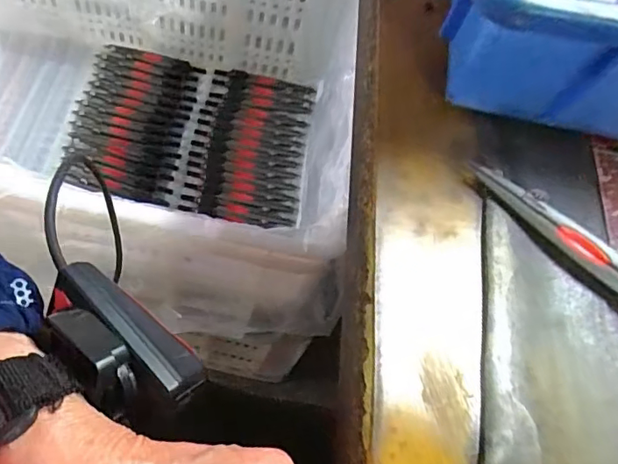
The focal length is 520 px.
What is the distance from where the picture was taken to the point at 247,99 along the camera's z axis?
66.6 centimetres

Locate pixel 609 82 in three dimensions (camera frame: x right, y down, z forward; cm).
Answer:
(13.3, -6.6, 27.2)

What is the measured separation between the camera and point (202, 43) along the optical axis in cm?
64.6

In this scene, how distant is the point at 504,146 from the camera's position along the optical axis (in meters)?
0.309

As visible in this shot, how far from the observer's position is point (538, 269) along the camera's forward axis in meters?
0.270

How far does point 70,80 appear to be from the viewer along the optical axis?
0.627m

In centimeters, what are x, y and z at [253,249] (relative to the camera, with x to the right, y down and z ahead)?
(-4.4, 1.4, 39.1)

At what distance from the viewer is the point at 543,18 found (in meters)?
0.237

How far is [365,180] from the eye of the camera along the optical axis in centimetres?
28.7

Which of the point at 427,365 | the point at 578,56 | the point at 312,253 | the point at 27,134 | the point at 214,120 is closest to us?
the point at 427,365

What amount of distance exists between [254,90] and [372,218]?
0.450 m

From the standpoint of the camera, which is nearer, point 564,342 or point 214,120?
point 564,342

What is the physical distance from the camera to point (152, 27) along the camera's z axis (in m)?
0.633

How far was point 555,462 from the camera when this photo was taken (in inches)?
8.91

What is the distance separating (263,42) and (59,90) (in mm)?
256

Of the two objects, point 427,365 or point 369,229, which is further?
point 369,229

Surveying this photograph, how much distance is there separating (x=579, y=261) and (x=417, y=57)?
139 mm

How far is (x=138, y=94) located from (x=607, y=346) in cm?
55.8

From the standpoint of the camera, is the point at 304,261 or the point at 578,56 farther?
the point at 304,261

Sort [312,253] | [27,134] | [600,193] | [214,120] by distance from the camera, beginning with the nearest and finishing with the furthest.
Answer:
1. [600,193]
2. [312,253]
3. [27,134]
4. [214,120]

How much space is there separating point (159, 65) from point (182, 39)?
4.5 centimetres

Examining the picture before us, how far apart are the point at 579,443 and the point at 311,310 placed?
0.792 feet

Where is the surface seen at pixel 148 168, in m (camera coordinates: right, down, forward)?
(-0.189, -0.072, 0.592)
